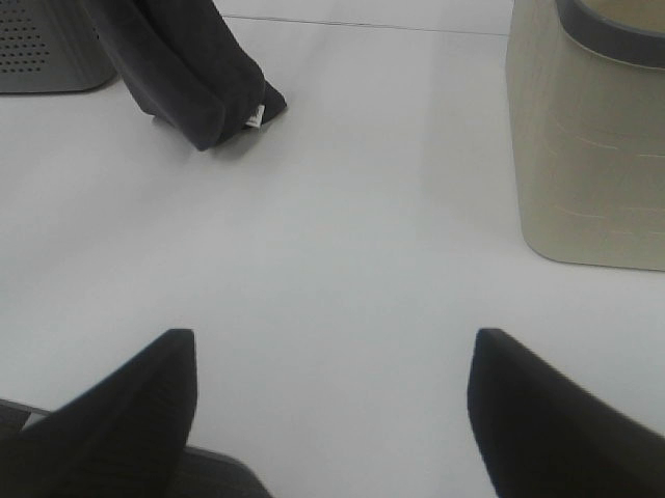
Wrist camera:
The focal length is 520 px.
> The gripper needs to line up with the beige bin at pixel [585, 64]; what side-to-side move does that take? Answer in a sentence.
Laterally, the beige bin at pixel [585, 64] lies away from the gripper tips by 5.7 in right.
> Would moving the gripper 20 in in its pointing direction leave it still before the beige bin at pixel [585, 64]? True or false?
false
